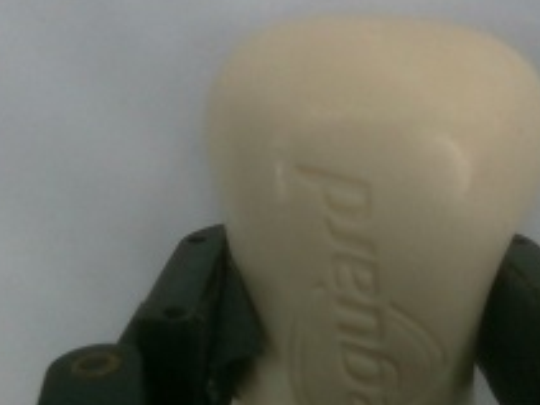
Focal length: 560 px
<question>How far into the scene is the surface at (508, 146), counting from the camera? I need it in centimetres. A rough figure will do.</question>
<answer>Roughly 8 cm</answer>
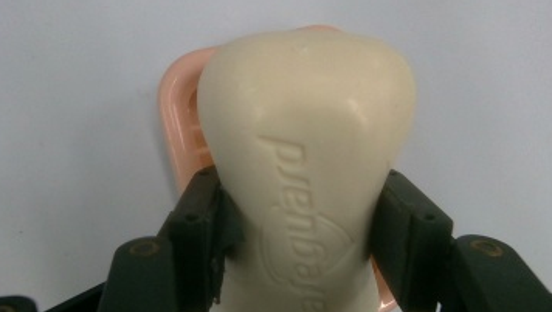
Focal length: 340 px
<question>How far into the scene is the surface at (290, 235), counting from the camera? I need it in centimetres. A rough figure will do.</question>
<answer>Roughly 8 cm</answer>
